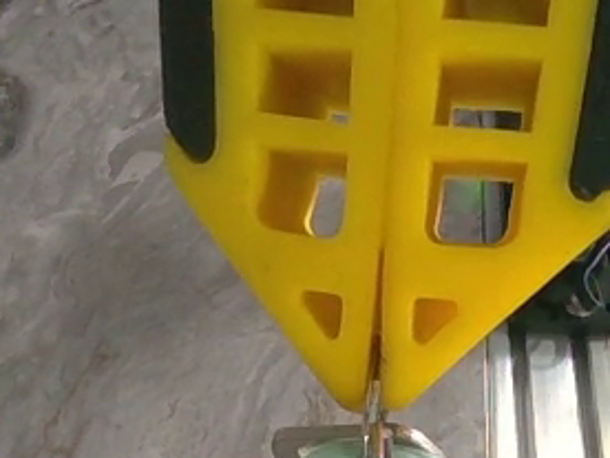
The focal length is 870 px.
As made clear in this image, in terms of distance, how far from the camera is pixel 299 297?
0.10m

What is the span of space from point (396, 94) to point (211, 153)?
0.02 meters

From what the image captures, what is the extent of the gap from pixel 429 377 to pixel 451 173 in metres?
0.02

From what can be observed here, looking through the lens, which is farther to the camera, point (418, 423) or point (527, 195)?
point (418, 423)

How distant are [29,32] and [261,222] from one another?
577 mm

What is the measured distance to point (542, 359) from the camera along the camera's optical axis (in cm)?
41.5

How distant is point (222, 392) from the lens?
1.372ft

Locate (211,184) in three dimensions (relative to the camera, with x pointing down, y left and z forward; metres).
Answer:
(-0.005, 0.010, 0.098)

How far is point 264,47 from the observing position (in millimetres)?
92

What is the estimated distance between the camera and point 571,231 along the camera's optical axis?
0.09m

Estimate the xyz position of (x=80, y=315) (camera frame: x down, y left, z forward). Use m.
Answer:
(0.045, 0.115, 0.455)

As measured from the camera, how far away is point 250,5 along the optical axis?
91 millimetres

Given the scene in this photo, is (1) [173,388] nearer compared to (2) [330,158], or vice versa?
(2) [330,158]

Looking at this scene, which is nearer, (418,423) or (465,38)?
(465,38)

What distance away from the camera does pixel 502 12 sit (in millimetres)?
99

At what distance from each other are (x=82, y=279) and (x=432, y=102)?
15.96 inches

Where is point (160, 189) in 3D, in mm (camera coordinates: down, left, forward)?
(-23, 83, 512)

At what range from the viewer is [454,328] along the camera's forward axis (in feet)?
0.32

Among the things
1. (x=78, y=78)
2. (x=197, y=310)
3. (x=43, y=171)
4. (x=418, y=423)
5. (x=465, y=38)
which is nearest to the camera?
(x=465, y=38)

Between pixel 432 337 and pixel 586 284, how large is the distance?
349mm

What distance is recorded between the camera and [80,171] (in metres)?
0.53

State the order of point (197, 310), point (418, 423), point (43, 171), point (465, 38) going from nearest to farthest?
point (465, 38)
point (418, 423)
point (197, 310)
point (43, 171)

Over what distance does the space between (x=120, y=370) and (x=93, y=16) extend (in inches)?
12.01
